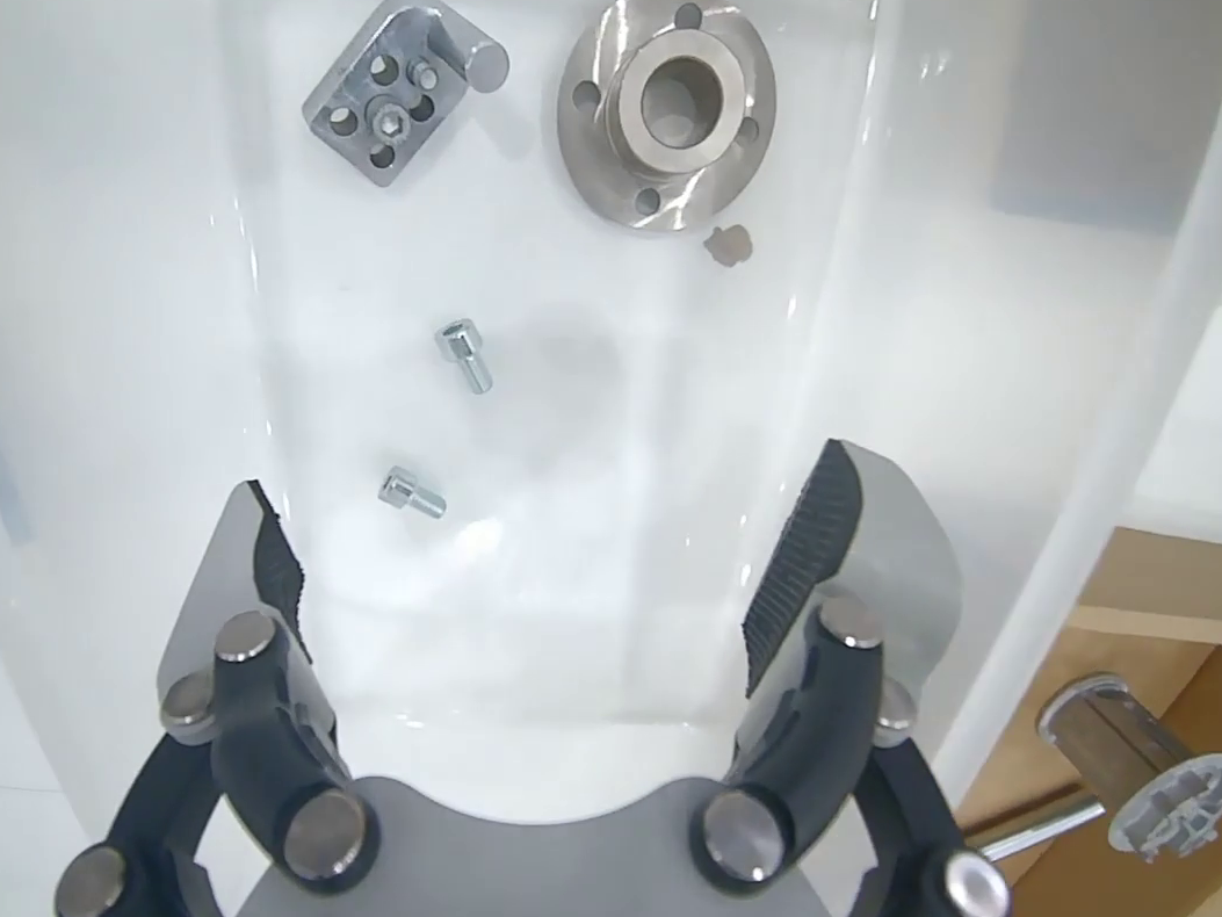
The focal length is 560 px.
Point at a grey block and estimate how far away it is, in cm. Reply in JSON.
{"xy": [403, 87], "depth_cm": 13.9}
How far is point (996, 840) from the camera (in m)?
0.26
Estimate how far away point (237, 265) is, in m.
0.16
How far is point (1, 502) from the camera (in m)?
0.19
